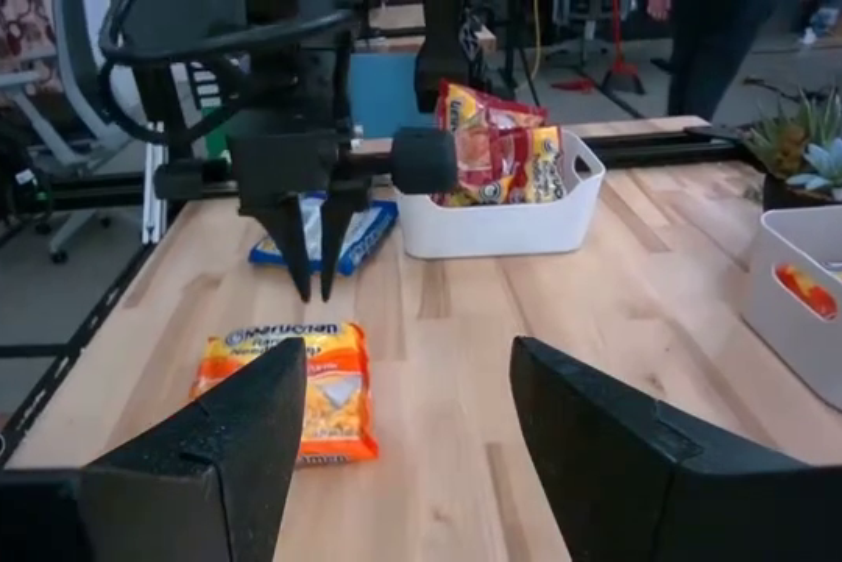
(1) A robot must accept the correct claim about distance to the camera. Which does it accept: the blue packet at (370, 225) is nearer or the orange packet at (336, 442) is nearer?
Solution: the orange packet is nearer
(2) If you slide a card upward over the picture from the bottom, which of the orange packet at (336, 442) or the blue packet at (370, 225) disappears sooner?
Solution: the orange packet
